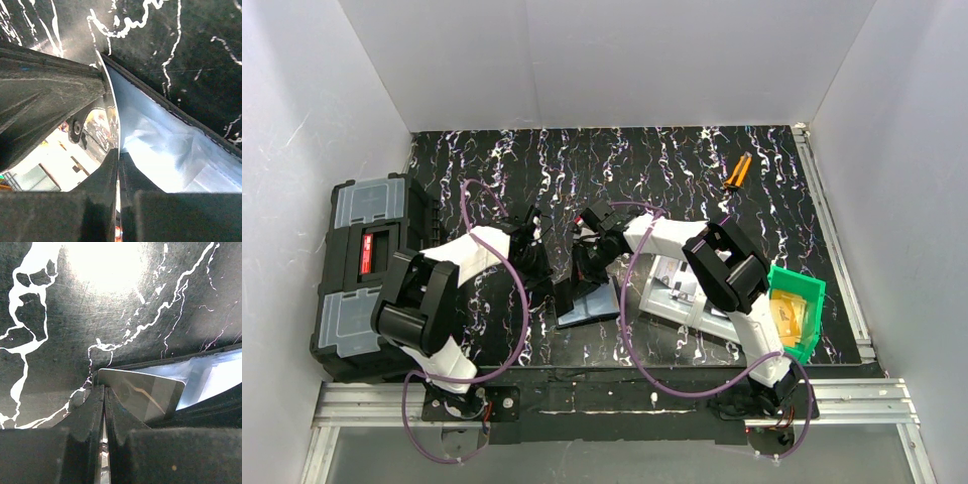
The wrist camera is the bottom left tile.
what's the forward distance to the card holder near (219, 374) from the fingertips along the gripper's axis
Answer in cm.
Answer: approximately 2.6 centimeters
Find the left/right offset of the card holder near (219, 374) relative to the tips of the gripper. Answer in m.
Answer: right by 0.095 meters
